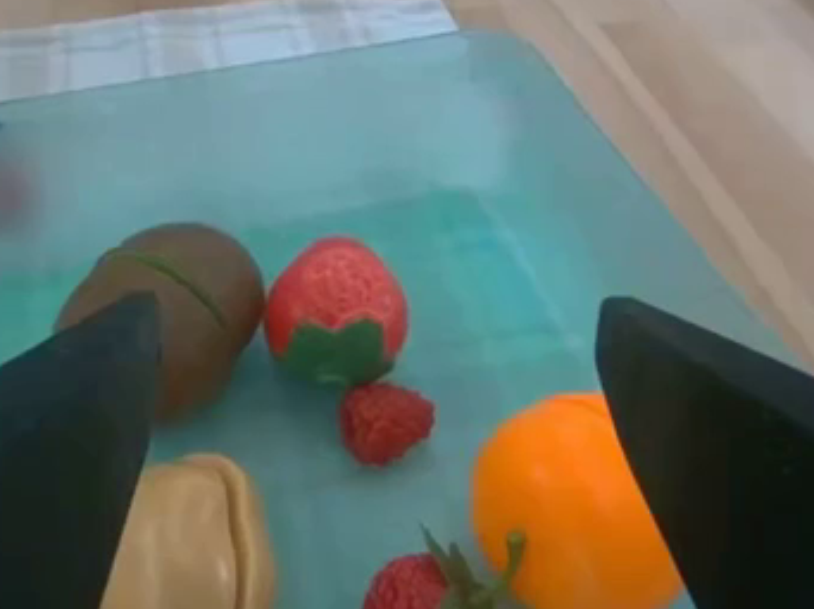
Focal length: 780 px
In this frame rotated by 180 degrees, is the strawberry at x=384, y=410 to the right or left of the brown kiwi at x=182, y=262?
left
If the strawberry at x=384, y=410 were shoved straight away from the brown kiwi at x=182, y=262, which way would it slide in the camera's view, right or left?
right
